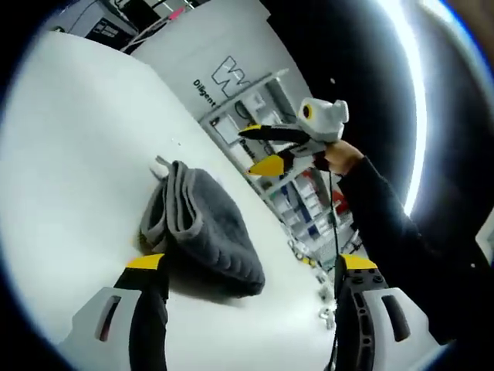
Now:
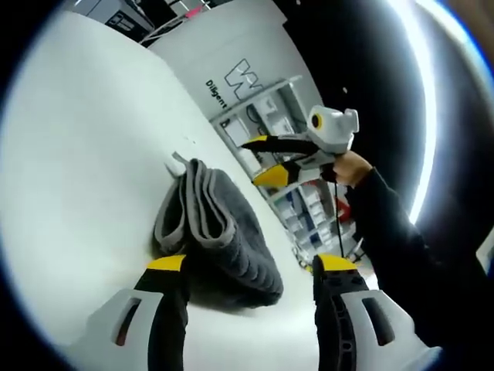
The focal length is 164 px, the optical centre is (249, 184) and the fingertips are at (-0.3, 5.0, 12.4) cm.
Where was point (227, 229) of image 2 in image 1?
[196, 222]
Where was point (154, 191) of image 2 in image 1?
[140, 193]
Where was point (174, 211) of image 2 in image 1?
[157, 209]
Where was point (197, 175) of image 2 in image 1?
[177, 176]
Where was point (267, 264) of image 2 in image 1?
[243, 253]
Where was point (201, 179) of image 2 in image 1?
[181, 179]
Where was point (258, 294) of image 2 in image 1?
[240, 284]
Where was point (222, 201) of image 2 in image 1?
[201, 198]
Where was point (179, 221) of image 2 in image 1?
[161, 217]
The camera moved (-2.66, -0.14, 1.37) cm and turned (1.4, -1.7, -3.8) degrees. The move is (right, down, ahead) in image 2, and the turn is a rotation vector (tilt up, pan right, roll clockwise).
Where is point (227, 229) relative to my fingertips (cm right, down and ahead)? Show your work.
Same point in image 1: (196, 222)
Lens distortion: too large to triangulate
Depth ~ 11.8 cm
Right of the camera = (x - centre x) * depth / focal length = (227 - 249) * 11.8 / 164 = -1.6 cm
Down from the camera = (y - centre y) * depth / focal length = (229 - 184) * 11.8 / 164 = 3.2 cm
From the fingertips = (right, down, depth) - fingertips = (-1.6, 3.2, 11.8) - (-0.3, 5.0, 12.4) = (-1.3, -1.8, -0.6) cm
If I closed now, would that point be between the fingertips? maybe
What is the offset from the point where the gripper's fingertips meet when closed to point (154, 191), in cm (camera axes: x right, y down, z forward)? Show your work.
Same point in image 1: (140, 193)
Lens distortion: too large to triangulate
Depth ~ 16.5 cm
Right of the camera ~ -10.9 cm
Down from the camera ~ 0.7 cm
From the fingertips = (right, down, depth) - fingertips = (-10.9, 0.7, 16.5) - (-0.3, 5.0, 12.4) = (-10.6, -4.3, 4.1) cm
If I closed now, would that point be between the fingertips? no
